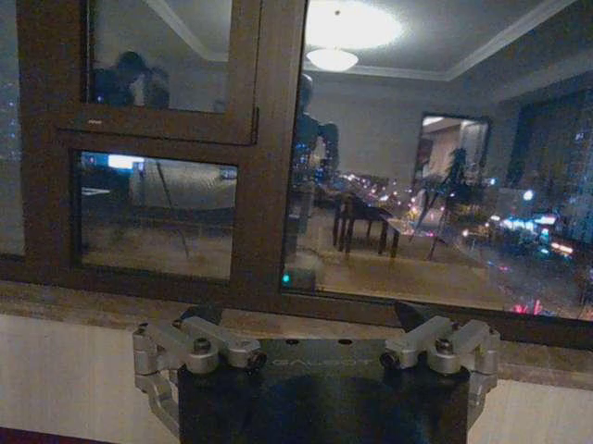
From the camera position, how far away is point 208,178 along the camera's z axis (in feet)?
2.44

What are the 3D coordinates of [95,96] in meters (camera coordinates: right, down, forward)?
(-0.457, -0.263, 0.730)

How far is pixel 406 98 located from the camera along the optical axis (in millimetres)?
700

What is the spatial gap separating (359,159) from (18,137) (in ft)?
2.61

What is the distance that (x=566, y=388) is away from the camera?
2.088ft

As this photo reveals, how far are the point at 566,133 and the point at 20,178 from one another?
4.069 ft

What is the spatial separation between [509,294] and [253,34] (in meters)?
0.83

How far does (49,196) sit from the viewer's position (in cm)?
74.6

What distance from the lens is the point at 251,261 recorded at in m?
0.74

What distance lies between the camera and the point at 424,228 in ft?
2.41

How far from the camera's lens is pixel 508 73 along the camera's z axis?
0.68m

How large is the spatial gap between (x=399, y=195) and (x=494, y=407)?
466mm

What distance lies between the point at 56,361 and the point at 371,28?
0.98m

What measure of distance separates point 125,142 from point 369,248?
61.1 centimetres

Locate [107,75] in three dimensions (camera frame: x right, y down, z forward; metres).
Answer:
(-0.427, -0.310, 0.725)

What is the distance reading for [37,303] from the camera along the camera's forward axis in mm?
709

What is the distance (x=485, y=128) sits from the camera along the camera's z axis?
2.292ft

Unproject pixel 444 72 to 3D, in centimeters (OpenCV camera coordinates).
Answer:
(32.5, -30.0, 68.9)
